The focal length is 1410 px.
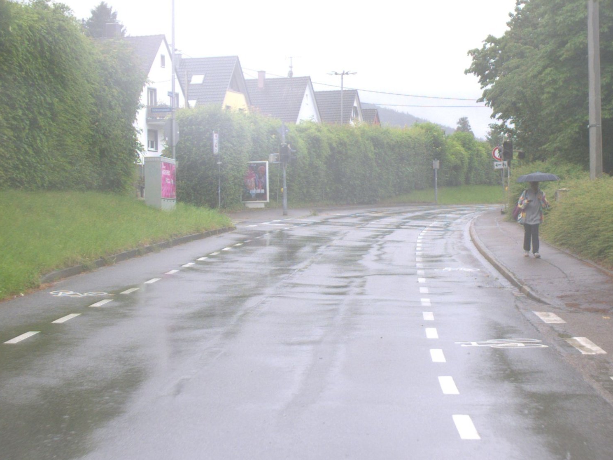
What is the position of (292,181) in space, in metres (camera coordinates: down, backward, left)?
(-2.43, -71.17, 0.69)

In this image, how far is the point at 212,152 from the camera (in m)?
58.1

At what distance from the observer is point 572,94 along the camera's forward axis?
2034 inches

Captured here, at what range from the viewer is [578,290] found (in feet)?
65.9

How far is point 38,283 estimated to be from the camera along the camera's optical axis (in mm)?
20272

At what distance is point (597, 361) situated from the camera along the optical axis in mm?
12828

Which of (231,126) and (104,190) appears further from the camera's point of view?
(231,126)

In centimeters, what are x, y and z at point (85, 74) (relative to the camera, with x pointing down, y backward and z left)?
(-388, -3556, 557)

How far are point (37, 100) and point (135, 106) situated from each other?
443 inches

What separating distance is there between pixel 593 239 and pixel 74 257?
9.80 meters

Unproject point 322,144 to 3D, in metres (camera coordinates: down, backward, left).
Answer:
(-4.60, -76.44, -0.90)

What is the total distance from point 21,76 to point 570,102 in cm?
2514

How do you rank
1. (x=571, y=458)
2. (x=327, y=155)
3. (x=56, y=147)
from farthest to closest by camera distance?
1. (x=327, y=155)
2. (x=56, y=147)
3. (x=571, y=458)

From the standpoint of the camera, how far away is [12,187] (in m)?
31.0

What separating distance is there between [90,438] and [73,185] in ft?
93.7

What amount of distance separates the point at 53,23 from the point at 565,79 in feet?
68.8

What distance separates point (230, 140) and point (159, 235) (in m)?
27.2

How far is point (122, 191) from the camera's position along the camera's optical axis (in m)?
40.7

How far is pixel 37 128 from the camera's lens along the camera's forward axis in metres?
32.4

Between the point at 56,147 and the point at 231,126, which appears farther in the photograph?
the point at 231,126

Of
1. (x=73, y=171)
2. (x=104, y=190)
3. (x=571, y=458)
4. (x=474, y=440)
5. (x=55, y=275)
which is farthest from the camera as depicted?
(x=104, y=190)

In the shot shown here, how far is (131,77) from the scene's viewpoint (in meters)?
42.7

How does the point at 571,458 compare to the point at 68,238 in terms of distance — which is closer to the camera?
the point at 571,458
